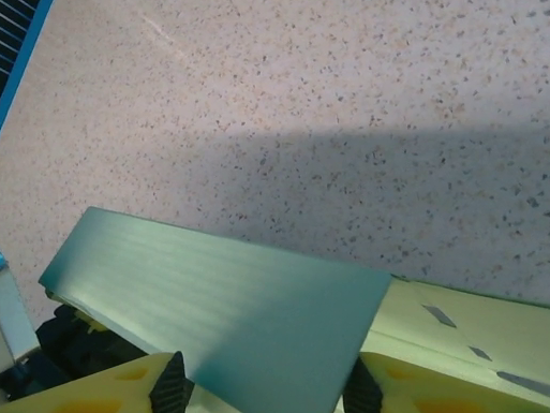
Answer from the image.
Q1. Could you work out the distance between the surface at (x=285, y=148) and the surface at (x=449, y=382)? Answer in centimeters. Round it. Say it as you would aloud.
A1. Twenty-one centimetres

Q2. Could you work out the distance between the surface at (x=493, y=250) and the surface at (x=259, y=123)? Answer in centimeters. Round it. Say it as you would aloud.
A2. Seventeen centimetres

Q3. Could you work out the distance between the surface at (x=117, y=138) and the surface at (x=204, y=118)? Answer in centimeters. Round it. Say it as you would aloud.
A3. Eleven centimetres

Q4. Of the surface at (x=285, y=148) and the surface at (x=117, y=138), which has the smaller depth?
A4. The surface at (x=285, y=148)

Q5. What depth would a depth sensor at the camera report for the surface at (x=204, y=118)? Answer in centimeters. Round it. Say it as you would aloud.
A5. Thirty-three centimetres

Q6. What's the distance from my viewpoint to the surface at (x=259, y=123)? Answer in centimeters. Round it. Say it as you would aloud.
A6. Twenty-nine centimetres

Q7. Check: the surface at (x=449, y=382) nearer than 10 centimetres to camera? Return a boolean.
A7. True

